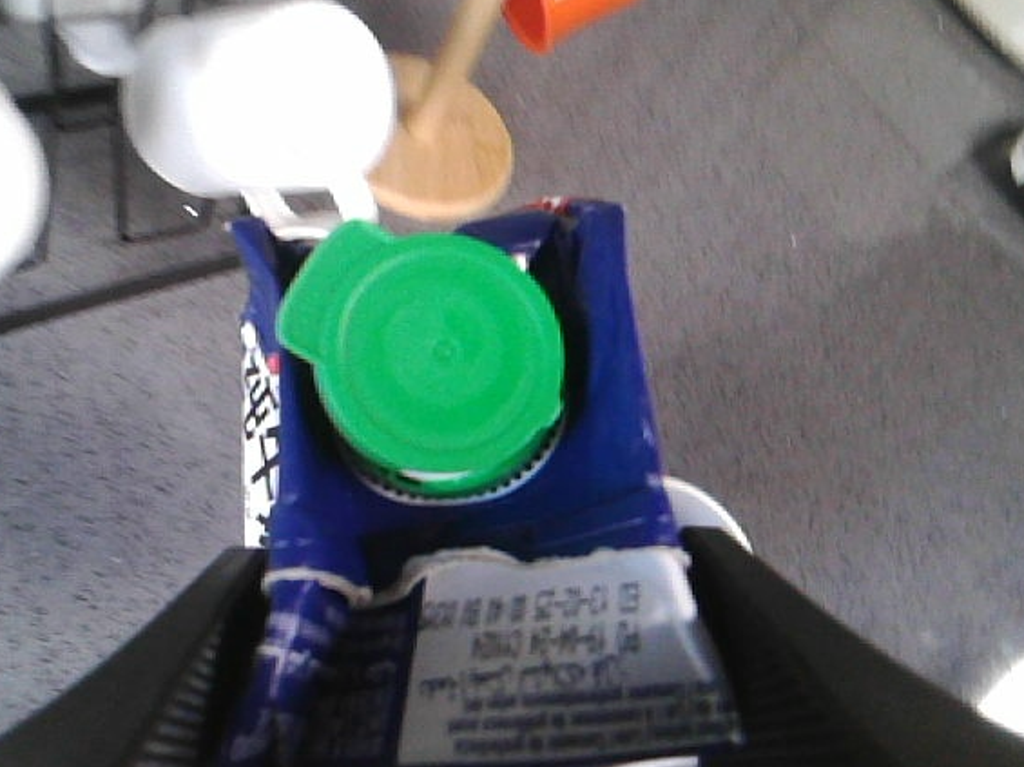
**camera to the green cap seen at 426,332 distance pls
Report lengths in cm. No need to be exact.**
Close to 10 cm.

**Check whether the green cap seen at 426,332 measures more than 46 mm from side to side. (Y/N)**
N

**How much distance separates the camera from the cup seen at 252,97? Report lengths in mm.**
It's 349 mm away.

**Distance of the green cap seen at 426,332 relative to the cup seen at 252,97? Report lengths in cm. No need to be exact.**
roughly 28 cm

